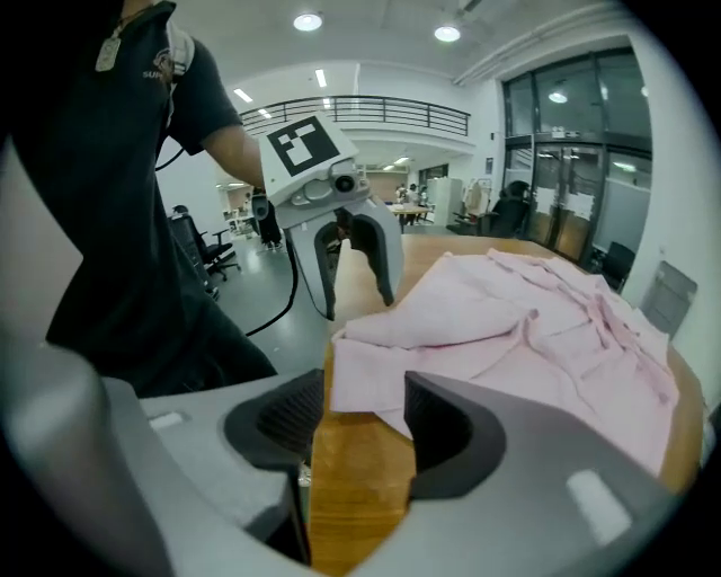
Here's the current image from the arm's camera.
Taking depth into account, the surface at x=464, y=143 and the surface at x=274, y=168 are 619.9 cm apart.
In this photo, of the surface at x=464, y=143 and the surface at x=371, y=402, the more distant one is the surface at x=464, y=143.
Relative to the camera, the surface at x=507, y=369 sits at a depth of 14.5 cm.
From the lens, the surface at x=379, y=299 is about 28.6 cm away.
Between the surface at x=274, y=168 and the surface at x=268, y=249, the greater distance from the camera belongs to the surface at x=268, y=249.
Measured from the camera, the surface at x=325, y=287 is 15.4 cm away.
